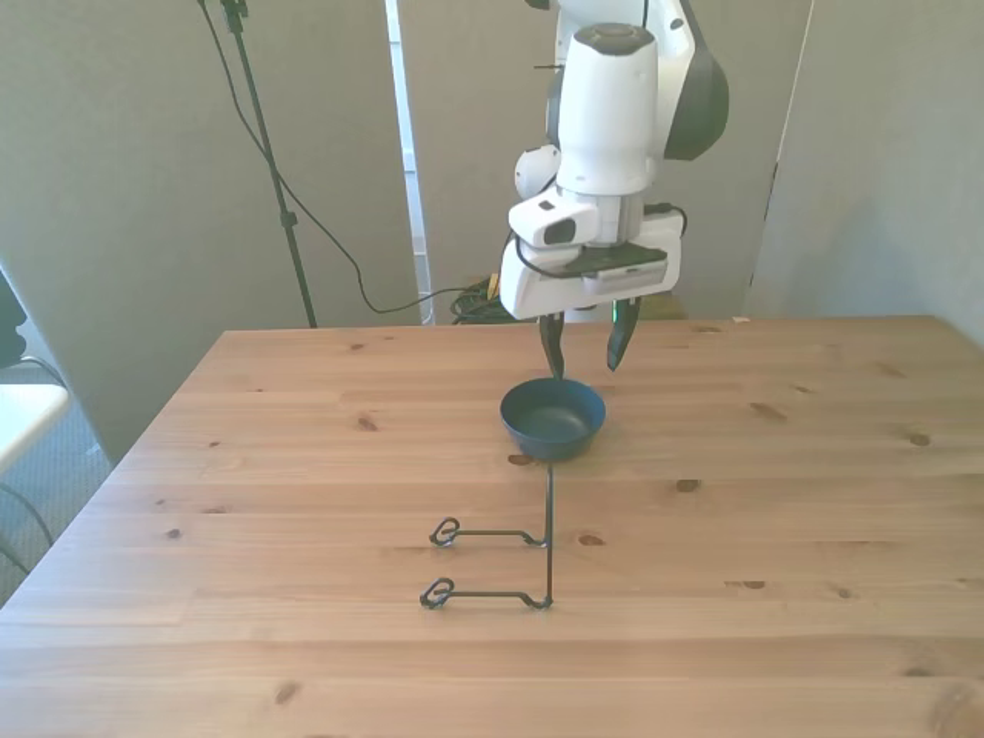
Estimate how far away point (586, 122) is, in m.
0.520
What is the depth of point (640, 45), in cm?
49.8
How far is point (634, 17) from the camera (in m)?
0.695
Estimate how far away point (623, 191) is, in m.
0.548
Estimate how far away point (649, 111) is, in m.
0.522
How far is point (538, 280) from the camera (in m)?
0.596
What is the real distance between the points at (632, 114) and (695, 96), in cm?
10.6
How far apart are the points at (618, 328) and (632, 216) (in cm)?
14.5
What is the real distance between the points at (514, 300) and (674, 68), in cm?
27.1
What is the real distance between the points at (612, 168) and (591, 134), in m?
0.036
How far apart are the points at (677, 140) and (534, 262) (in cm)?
19.0
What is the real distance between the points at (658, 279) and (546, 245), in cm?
15.5
